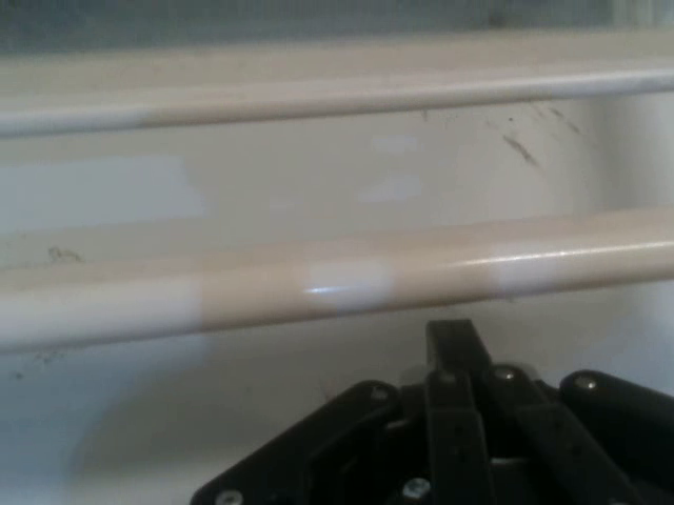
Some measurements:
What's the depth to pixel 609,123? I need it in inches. 13.6 inches.
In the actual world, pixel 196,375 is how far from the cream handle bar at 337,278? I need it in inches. 5.2 inches.
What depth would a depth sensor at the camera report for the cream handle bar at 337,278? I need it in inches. 5.9 inches.
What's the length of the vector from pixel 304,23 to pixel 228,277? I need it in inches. 10.1 inches.
